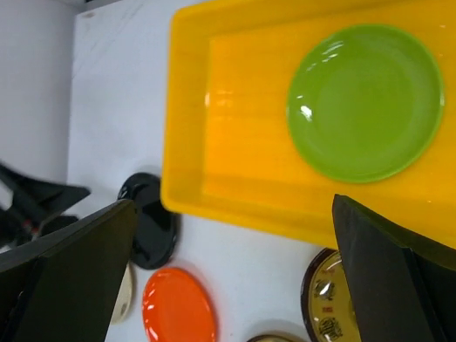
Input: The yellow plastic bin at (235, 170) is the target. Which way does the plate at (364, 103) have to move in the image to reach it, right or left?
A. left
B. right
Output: A.
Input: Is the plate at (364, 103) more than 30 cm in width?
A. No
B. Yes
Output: A.
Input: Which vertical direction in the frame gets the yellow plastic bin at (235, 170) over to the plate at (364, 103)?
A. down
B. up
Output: B.
